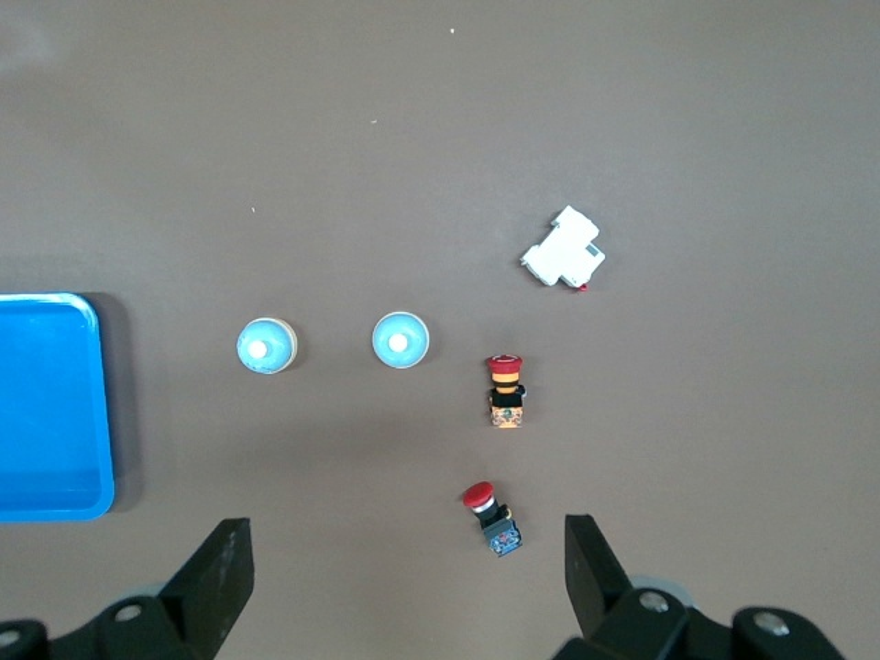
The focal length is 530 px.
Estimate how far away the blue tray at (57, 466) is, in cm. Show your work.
Physical size ≈ 26.3 cm
Edges: (57, 293), (57, 520)
Size in pixels = 520 - 293 = 227 px
Depth = focal length · physical size / size in pixels = 530 · 26.3 / 227 = 61.4 cm
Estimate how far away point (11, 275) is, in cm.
61.5
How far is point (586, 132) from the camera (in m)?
0.581
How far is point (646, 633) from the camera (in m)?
0.095
